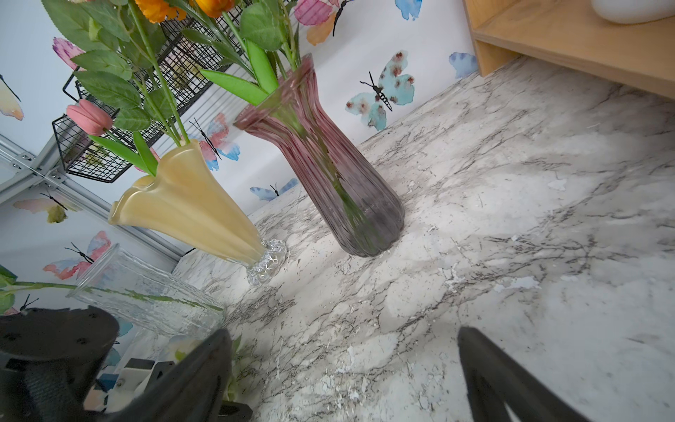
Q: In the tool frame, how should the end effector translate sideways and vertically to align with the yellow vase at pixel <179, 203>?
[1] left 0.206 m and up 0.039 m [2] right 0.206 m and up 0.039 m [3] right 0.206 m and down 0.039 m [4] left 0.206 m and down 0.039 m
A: 4
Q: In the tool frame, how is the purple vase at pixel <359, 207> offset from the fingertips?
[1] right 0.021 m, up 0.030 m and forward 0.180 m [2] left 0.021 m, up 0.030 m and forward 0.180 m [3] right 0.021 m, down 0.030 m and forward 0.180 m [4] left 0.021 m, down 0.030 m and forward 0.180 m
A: 3
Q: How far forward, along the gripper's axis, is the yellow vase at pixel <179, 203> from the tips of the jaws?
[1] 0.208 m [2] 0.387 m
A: 1
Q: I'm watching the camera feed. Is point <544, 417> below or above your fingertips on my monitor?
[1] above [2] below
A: 2
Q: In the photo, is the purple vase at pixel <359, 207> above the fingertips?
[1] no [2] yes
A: 2
